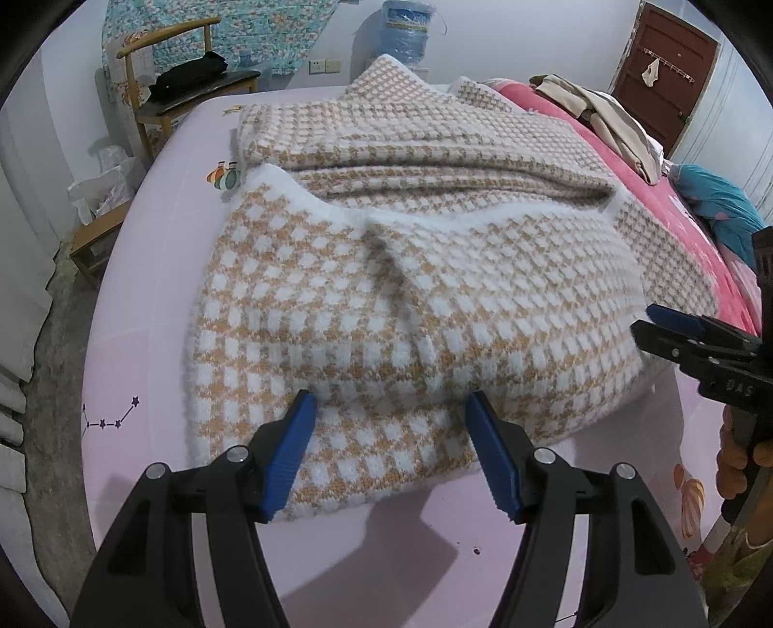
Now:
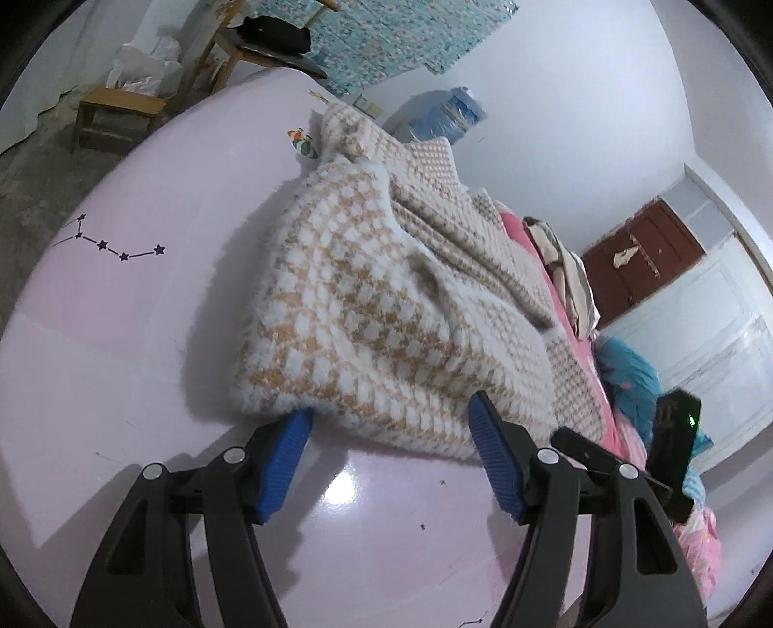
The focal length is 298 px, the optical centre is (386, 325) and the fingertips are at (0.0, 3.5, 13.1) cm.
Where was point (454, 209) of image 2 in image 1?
[426, 124]
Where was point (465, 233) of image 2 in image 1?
[446, 145]
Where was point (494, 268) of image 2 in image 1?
[504, 164]
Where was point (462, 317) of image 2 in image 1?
[427, 310]
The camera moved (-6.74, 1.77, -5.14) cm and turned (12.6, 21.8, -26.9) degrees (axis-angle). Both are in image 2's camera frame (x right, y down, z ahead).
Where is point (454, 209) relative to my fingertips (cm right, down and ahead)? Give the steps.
Same point in image 1: (426, 124)
Lens distortion: too large to triangulate
Depth: about 32.0 cm
Right of the camera: about 7.9 cm
Down from the camera: about -13.4 cm
From the fingertips = (right, down, depth) - fingertips = (7.9, -13.4, 32.0) - (0.0, 3.5, 13.1) = (7.9, -16.9, 18.9) cm
Between the fingers? no
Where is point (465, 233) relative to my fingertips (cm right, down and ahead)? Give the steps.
Same point in image 1: (446, 145)
Lens distortion: too large to triangulate
Depth: about 28.0 cm
Right of the camera: about 7.9 cm
Down from the camera: about -9.3 cm
From the fingertips = (right, down, depth) - fingertips = (7.9, -9.3, 28.0) - (0.0, 3.5, 13.1) = (7.9, -12.8, 14.9) cm
Between the fingers? no
